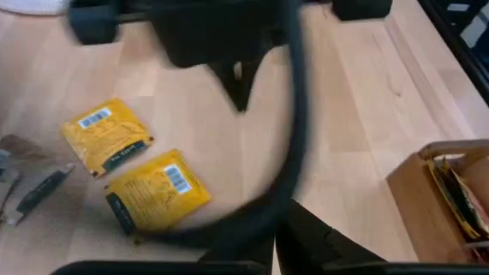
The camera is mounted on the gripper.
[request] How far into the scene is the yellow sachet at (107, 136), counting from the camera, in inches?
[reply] 11 inches
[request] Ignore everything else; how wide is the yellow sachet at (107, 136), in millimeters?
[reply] 64 millimeters
